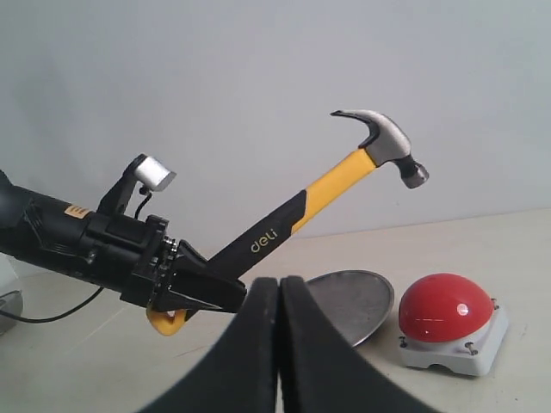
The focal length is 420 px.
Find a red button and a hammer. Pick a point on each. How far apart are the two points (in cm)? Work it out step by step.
Red button: at (444, 307), depth ≈ 41.6 cm
Hammer: at (328, 188), depth ≈ 42.2 cm
Offset across the image ≈ 16.1 cm
Depth offset = 42.2 - 41.6 = 0.6 cm
Straight-line distance = sqrt(offset across the image^2 + depth offset^2) = sqrt(16.1^2 + 0.6^2) = 16.1 cm
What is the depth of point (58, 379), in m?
0.792
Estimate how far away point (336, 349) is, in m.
0.080
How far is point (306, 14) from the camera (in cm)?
71.4
